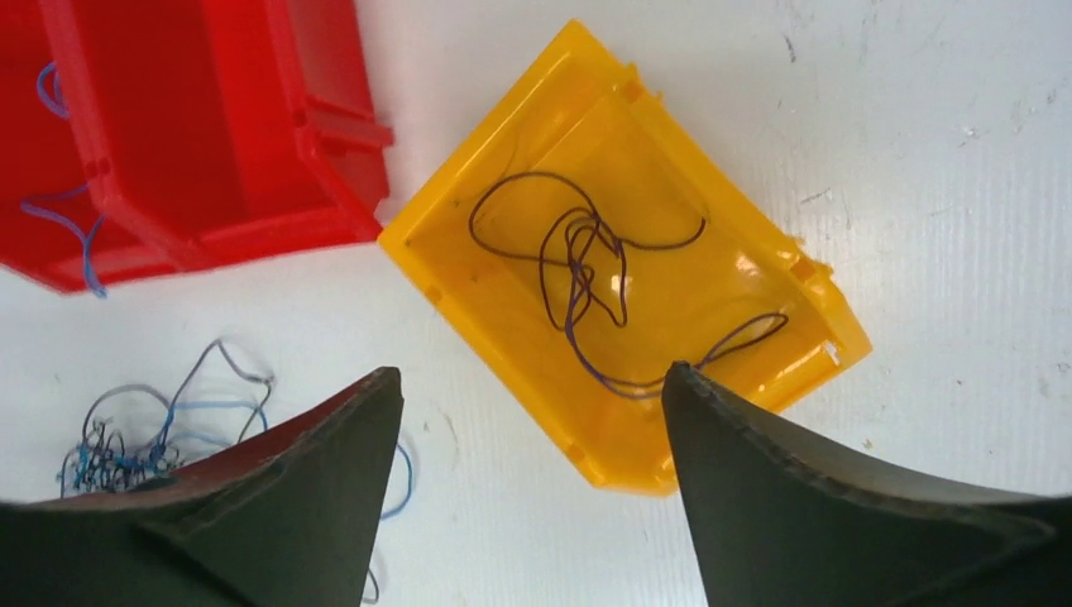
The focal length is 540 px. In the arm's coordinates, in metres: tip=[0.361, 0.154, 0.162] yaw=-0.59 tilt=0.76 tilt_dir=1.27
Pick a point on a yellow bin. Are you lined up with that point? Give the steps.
Yellow bin: at (597, 259)
Spot straight below the gripper: (600, 294)
Offset right in the image ≈ -0.001 m
Offset up in the image ≈ 0.018 m
Image right, in the arm's axes = (cos(yaw), sin(yaw)) = (cos(-0.59), sin(-0.59)) = (0.831, -0.556)
Image up, in the arm's axes = (-sin(yaw), cos(yaw)) = (0.556, 0.831)
Move = offset right · image right + offset up · image up = -0.001 · (0.831, -0.556) + 0.018 · (0.556, 0.831) = (0.009, 0.016) m
New position = tip + move = (0.361, 0.154) + (0.009, 0.016) = (0.370, 0.170) m
Length of the move = √(0.009² + 0.016²) = 0.018 m
Lined up (within 0.02 m)? 0.018 < 0.02, so yes
